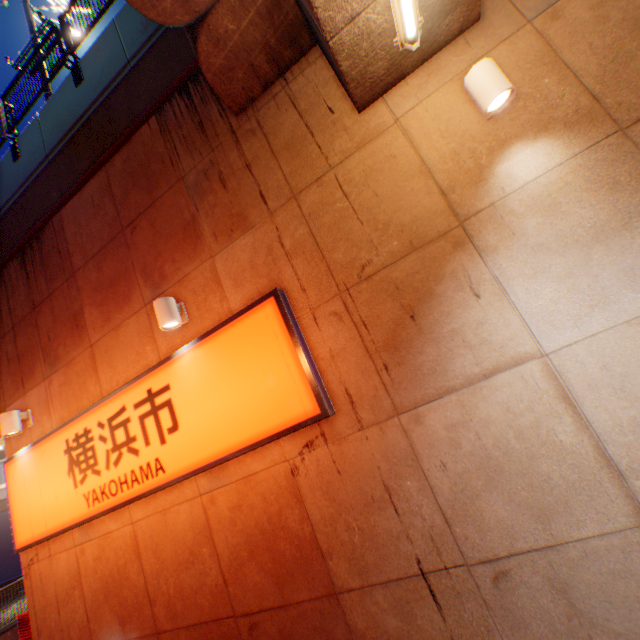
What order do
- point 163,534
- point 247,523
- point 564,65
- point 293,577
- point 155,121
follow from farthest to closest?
point 155,121 > point 163,534 > point 247,523 > point 293,577 > point 564,65

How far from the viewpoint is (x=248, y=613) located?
156 inches

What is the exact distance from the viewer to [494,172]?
3264 millimetres

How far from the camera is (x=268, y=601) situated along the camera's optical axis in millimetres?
3877

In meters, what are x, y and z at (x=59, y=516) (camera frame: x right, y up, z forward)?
(-4.35, -3.28, 5.35)

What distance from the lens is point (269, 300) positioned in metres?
4.01

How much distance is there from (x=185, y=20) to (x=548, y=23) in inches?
153

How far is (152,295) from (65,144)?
14.9 ft

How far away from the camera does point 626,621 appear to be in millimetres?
2582

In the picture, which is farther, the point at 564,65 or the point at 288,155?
the point at 288,155

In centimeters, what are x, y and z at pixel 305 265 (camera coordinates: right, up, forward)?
(-18, 69, 407)

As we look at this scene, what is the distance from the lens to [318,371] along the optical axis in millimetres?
3854

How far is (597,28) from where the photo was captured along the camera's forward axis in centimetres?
301

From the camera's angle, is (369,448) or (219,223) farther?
(219,223)

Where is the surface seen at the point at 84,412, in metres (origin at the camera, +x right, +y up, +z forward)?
(-3.91, -1.54, 5.31)

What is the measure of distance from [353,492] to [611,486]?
2316 millimetres

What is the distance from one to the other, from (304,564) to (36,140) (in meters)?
9.90

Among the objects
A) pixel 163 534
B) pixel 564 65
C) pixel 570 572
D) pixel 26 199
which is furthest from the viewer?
pixel 26 199

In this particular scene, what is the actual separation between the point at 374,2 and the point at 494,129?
1638 mm

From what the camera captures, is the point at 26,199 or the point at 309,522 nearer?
the point at 309,522

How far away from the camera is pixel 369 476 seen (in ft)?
11.5

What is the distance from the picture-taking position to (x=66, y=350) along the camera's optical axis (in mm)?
5996

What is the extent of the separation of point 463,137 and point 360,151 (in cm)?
115
